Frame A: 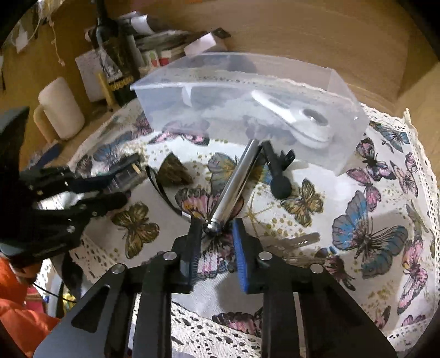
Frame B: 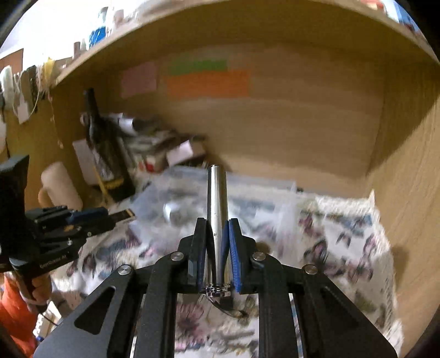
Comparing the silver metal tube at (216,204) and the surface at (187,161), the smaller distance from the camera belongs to the silver metal tube at (216,204).
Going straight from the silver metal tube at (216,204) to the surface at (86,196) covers 50 cm.
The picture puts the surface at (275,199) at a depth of 35 cm.
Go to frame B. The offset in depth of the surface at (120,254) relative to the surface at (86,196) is -16 cm.
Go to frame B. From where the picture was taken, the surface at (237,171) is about 44 cm away.
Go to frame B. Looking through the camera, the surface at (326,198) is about 31 cm away.
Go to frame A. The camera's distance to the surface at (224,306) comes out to 10 cm.
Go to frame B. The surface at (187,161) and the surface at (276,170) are 22 cm apart.
